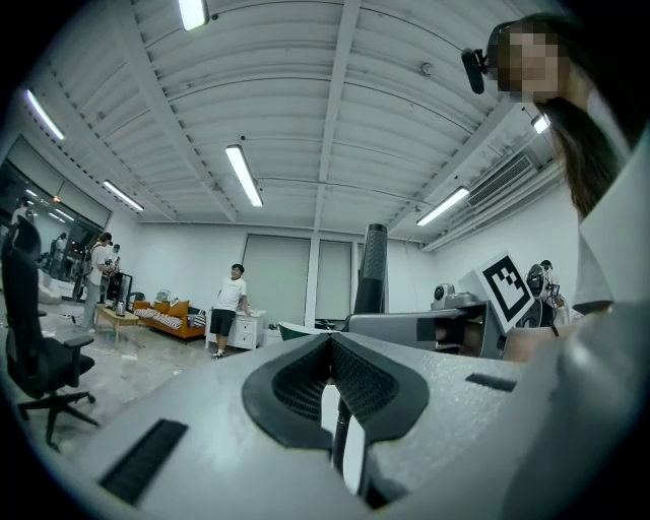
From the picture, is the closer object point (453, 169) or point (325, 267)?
point (453, 169)

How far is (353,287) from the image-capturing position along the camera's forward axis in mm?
3449

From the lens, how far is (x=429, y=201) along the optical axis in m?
2.414

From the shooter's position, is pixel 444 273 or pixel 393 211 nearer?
pixel 393 211

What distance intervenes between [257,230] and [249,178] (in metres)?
1.896

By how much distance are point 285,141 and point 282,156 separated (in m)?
0.255

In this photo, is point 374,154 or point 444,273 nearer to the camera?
point 374,154

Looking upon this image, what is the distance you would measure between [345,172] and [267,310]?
9.970 feet

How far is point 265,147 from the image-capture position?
5.524 feet

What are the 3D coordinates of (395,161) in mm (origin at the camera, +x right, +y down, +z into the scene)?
(951, -1315, 1802)

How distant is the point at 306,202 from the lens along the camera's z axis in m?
2.865

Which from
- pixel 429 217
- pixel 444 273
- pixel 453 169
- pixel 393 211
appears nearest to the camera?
pixel 453 169

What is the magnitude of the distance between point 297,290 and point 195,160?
300.2 centimetres

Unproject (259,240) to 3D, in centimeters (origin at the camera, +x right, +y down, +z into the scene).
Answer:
(-159.9, -42.1, 350.2)

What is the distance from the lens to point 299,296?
328.3cm

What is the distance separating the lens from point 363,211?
3.036 metres

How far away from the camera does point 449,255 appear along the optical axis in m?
3.292

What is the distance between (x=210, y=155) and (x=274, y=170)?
1.000 m

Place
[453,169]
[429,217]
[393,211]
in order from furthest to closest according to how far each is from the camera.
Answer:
[393,211] → [429,217] → [453,169]

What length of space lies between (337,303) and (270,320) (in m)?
1.521

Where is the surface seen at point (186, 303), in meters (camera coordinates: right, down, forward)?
(-3.055, 0.998, 2.598)

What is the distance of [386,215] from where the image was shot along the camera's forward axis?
10.130 ft

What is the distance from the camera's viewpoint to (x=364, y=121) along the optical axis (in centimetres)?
132.3
